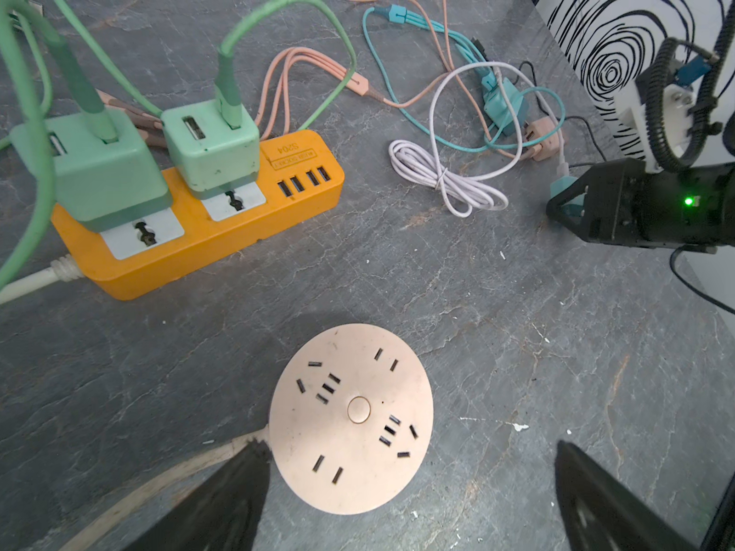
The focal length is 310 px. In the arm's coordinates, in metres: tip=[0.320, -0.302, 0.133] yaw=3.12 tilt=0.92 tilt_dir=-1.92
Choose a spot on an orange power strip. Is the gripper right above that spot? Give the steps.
Orange power strip: at (203, 239)
Where the gripper would land: (341, 438)
Error right in the image ≈ -0.089 m
Error up in the image ≈ 0.103 m
Image right, in the arm's axes = (cos(yaw), sin(yaw)) = (cos(3.12), sin(3.12)) = (-1.000, 0.022)
Image up, in the arm's axes = (-sin(yaw), cos(yaw)) = (-0.022, -1.000)
Move = error right · image right + error up · image up = -0.089 · (-1.000, 0.022) + 0.103 · (-0.022, -1.000) = (0.087, -0.105) m
Target = tip + move = (0.320, -0.302) + (0.087, -0.105) = (0.407, -0.407) m
Distance to move = √(0.087² + (-0.105)²) = 0.136 m
Lined up (within 0.02 m)? 0.136 ≥ 0.02, so no
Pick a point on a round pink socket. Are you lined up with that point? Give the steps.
Round pink socket: at (351, 419)
Where the gripper would land: (341, 438)
Error right in the image ≈ 0.006 m
Error up in the image ≈ 0.010 m
Image right, in the arm's axes = (cos(yaw), sin(yaw)) = (cos(3.12), sin(3.12)) = (-1.000, 0.022)
Image up, in the arm's axes = (-sin(yaw), cos(yaw)) = (-0.022, -1.000)
Move = error right · image right + error up · image up = 0.006 · (-1.000, 0.022) + 0.010 · (-0.022, -1.000) = (-0.006, -0.010) m
Target = tip + move = (0.320, -0.302) + (-0.006, -0.010) = (0.314, -0.312) m
Distance to move = √((-0.006)² + (-0.010)²) = 0.012 m
Lined up (within 0.02 m)? 0.012 < 0.02, so yes
